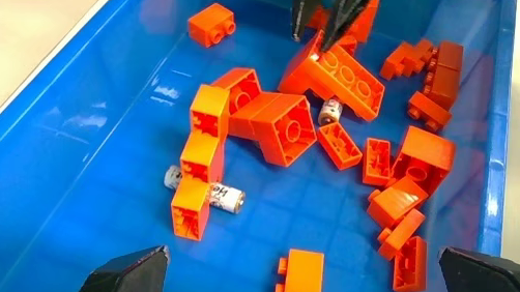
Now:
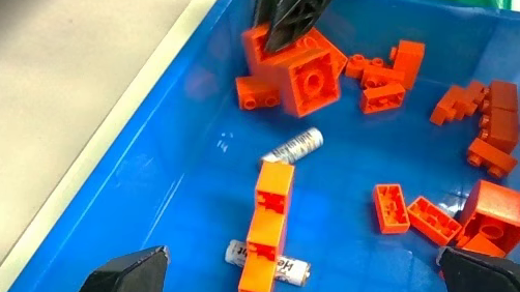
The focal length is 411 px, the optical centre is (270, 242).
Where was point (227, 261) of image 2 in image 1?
[165, 185]
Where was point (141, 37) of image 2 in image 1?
out of view
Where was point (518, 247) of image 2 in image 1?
[439, 189]
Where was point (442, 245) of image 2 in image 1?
[372, 185]
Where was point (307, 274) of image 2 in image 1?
[240, 202]
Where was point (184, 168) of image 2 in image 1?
[133, 96]
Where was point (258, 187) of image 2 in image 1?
[193, 108]
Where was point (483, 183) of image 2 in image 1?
[412, 129]
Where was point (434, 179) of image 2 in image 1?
[374, 127]
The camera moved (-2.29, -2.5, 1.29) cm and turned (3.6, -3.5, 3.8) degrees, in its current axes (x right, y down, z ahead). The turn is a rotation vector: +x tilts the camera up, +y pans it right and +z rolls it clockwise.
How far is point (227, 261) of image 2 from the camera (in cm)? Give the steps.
Match in image 1: (165, 185)
Lens distortion: small
Corrected for the turn = (165, 185) rotated by (-3.6, 3.5, -3.8) degrees = (189, 218)
Parallax in y = 218 - 261 = -43 px
Pixels from centre = 218 - 242 = -24 px
Depth = (focal length × move down - pixels from centre × move ahead) / parallax = (411 × (-2.5) - (-24) × 1.29) / (-43) = (-1027.5 - (-30.96)) / (-43) = -996.54 / (-43) = 23.2 cm
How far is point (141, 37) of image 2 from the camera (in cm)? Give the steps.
Match in image 1: out of view, so can't triangulate
Depth by eye ≈ 33.9 cm
